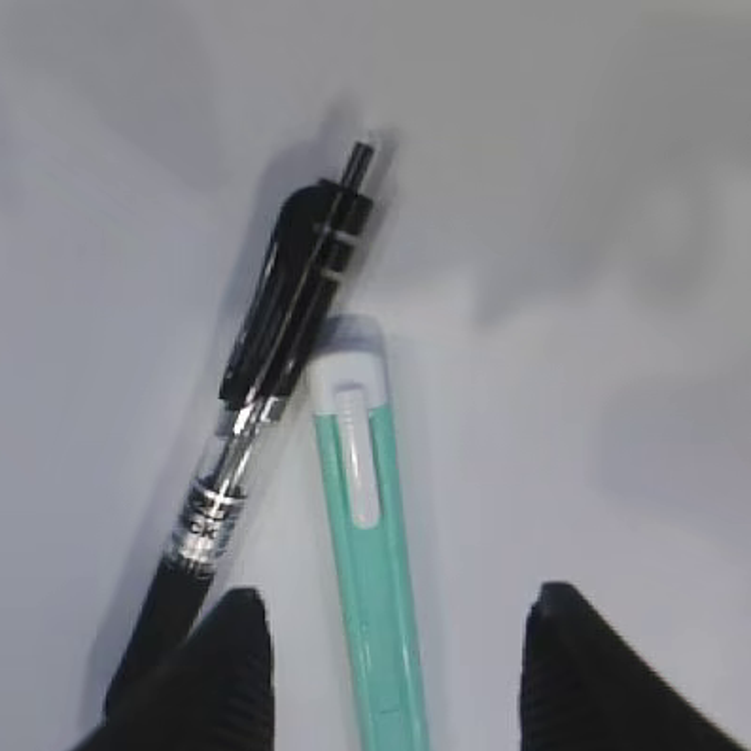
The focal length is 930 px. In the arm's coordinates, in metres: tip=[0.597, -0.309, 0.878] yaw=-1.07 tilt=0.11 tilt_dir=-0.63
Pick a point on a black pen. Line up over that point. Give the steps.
Black pen: at (320, 222)
Spot straight below the gripper: (354, 420)
Offset right in the picture ≈ -0.006 m
Offset up in the picture ≈ 0.037 m
Picture right, in the arm's axes = (cos(yaw), sin(yaw)) = (cos(-1.07), sin(-1.07)) = (0.480, -0.877)
Picture up, in the arm's axes = (-sin(yaw), cos(yaw)) = (0.877, 0.480)
Move = offset right × picture right + offset up × picture up = -0.006 × (0.480, -0.877) + 0.037 × (0.877, 0.480) = (0.030, 0.023) m
Target = tip + move = (0.597, -0.309) + (0.030, 0.023) = (0.627, -0.286) m
Distance to move = √(0.030² + 0.023²) = 0.038 m
Lined up to begin with (within 0.02 m)? 0.038 ≥ 0.02, so no
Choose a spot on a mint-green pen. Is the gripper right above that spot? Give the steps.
Mint-green pen: at (347, 373)
Spot straight below the gripper: (354, 420)
Offset right in the picture ≈ -0.001 m
Offset up in the picture ≈ 0.009 m
Picture right, in the arm's axes = (cos(yaw), sin(yaw)) = (cos(-1.07), sin(-1.07)) = (0.480, -0.877)
Picture up, in the arm's axes = (-sin(yaw), cos(yaw)) = (0.877, 0.480)
Move = offset right × picture right + offset up × picture up = -0.001 × (0.480, -0.877) + 0.009 × (0.877, 0.480) = (0.007, 0.005) m
Target = tip + move = (0.597, -0.309) + (0.007, 0.005) = (0.604, -0.304) m
Distance to move = √(0.007² + 0.005²) = 0.009 m
Lined up (within 0.02 m)? 0.009 < 0.02, so yes
